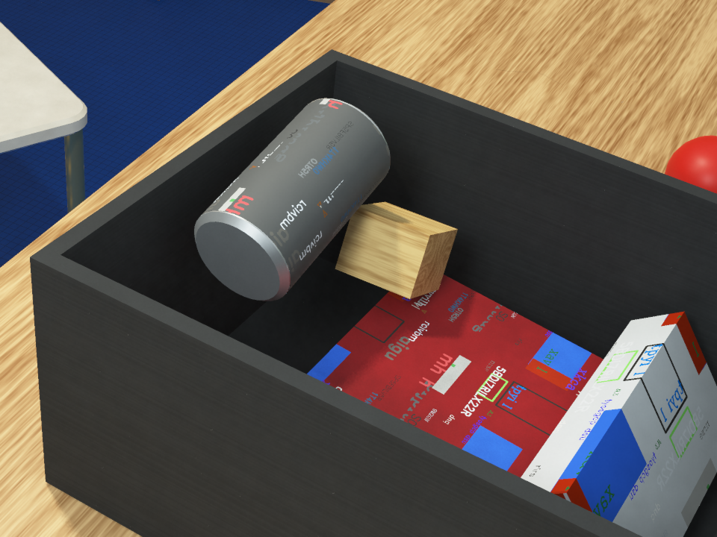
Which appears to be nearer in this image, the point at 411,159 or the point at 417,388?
the point at 417,388

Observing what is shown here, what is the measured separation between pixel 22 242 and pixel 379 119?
1.64 metres

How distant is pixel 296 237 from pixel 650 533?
26.0cm

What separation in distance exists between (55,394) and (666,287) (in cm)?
38.6

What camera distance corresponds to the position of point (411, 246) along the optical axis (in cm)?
78.8

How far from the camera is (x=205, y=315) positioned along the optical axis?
847mm

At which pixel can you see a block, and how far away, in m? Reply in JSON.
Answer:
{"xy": [396, 249], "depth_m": 0.793}

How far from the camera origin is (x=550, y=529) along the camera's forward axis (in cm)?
56.9

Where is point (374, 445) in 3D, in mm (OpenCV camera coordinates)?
(8, 83, 602)

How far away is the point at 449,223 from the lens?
2.923 ft

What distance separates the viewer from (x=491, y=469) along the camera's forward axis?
1.906 ft

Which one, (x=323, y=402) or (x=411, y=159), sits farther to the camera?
(x=411, y=159)

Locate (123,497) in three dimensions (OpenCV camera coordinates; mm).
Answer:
(-134, 132, 737)

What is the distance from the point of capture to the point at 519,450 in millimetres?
743

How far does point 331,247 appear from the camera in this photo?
96.1cm

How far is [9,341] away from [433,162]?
1.023ft

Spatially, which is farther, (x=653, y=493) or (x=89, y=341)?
(x=653, y=493)

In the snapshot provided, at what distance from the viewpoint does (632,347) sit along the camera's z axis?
79.0 cm
